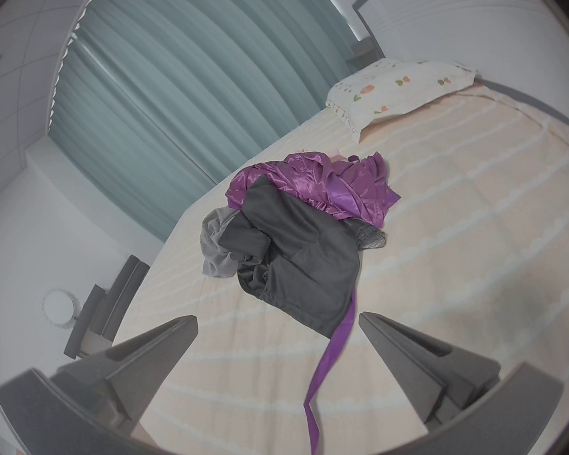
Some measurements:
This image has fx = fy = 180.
What's the distance to point 204,327 from the camera position?
A: 27.6 inches B: 55.4 inches C: 6.9 inches D: 13.8 inches
D
Roughly how much farther back than point 367,170 is point 195,138?
A: 42.5 inches B: 25.2 inches C: 14.9 inches
A
What distance is point 376,104 from the camera at?
A: 16.5 inches B: 24.3 inches
A
How far is point 349,199 away from point 134,242?
A: 176.7 inches B: 77.8 inches C: 51.7 inches D: 117.3 inches
D
